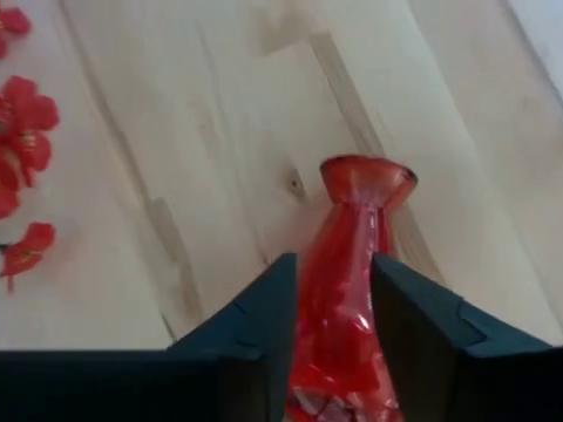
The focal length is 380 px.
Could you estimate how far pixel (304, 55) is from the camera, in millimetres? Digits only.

192

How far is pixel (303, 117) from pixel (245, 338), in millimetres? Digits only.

146

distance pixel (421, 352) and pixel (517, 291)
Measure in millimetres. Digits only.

143

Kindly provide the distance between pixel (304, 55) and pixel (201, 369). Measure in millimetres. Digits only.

184

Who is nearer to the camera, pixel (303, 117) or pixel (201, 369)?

pixel (201, 369)

